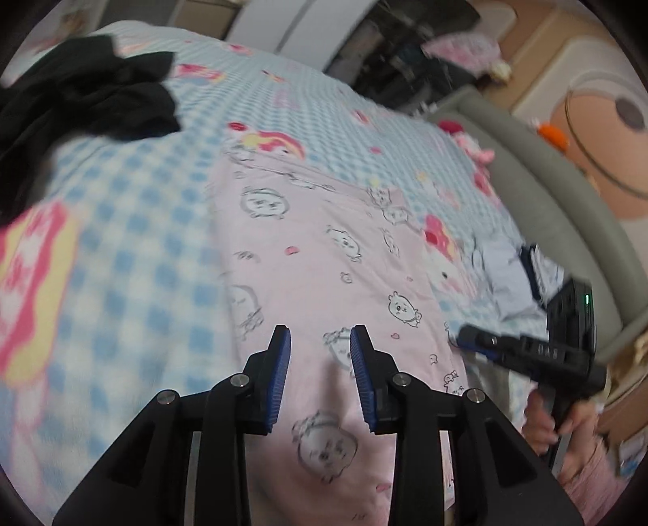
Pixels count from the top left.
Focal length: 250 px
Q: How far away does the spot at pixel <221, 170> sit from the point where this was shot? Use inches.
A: About 8.2 inches.
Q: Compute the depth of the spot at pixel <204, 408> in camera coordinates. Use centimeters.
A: About 6.0 centimeters.
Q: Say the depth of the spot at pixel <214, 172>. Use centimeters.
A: About 20.5 centimeters.
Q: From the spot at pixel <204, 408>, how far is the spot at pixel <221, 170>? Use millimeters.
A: About 207 millimeters.
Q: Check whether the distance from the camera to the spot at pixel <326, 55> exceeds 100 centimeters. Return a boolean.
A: True
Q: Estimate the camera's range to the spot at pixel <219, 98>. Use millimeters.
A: About 325 millimeters.
